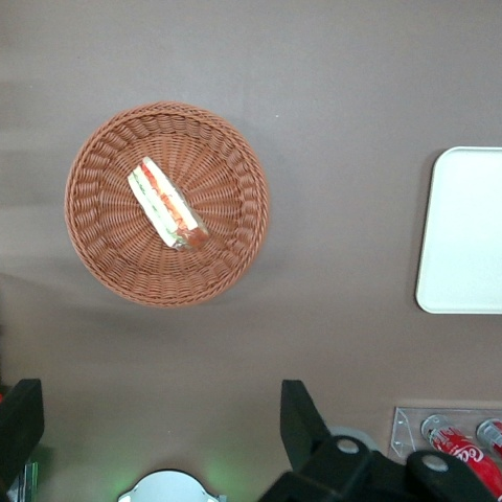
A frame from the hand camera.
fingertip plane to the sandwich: 39.2 centimeters
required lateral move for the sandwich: left
